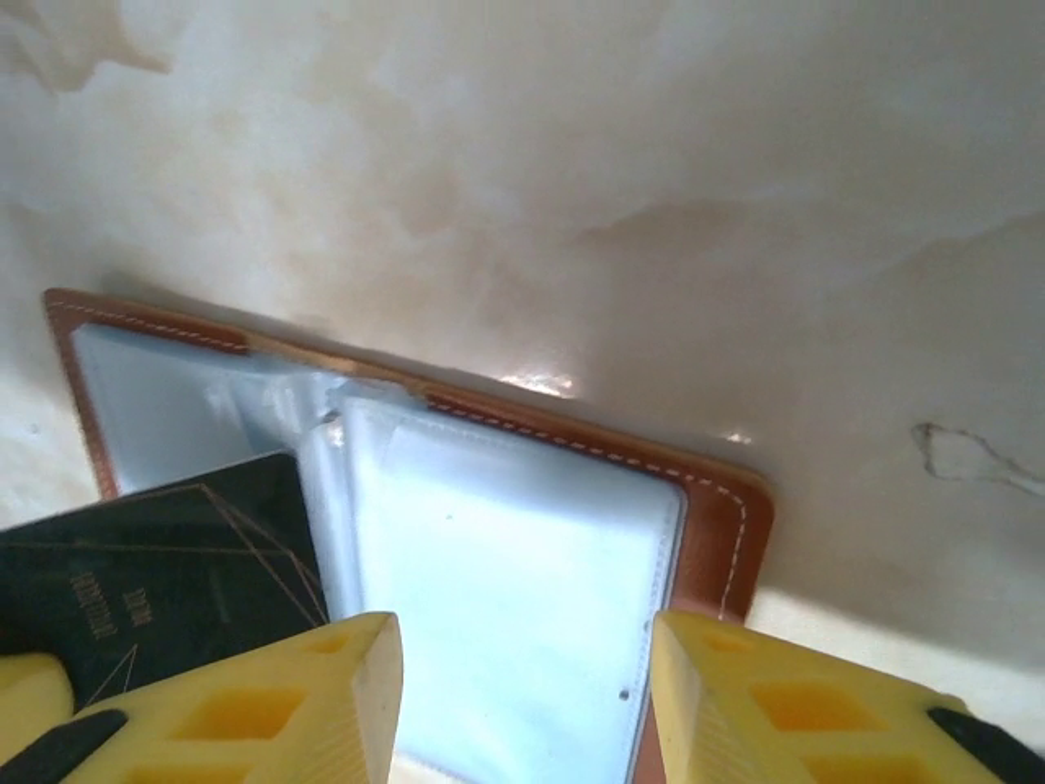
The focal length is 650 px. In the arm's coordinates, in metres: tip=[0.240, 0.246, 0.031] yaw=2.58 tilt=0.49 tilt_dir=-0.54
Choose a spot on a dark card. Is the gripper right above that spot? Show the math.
Dark card: pixel (151, 587)
Spot straight below the gripper: (576, 567)
Error right in the picture: about -0.073 m
Error up in the picture: about -0.012 m
Picture right, in the arm's axes = (cos(yaw), sin(yaw)) = (cos(2.58), sin(2.58)) = (-0.846, 0.533)
Picture up, in the arm's axes = (-sin(yaw), cos(yaw)) = (-0.533, -0.846)
Move = error right * picture right + error up * picture up = -0.073 * (-0.846, 0.533) + (-0.012) * (-0.533, -0.846) = (0.068, -0.029) m
Target = tip + move = (0.240, 0.246) + (0.068, -0.029) = (0.308, 0.217) m
Distance to move = sqrt(0.068^2 + (-0.029)^2) = 0.074 m
Lined up (within 0.02 m)? 0.074 >= 0.02, so no
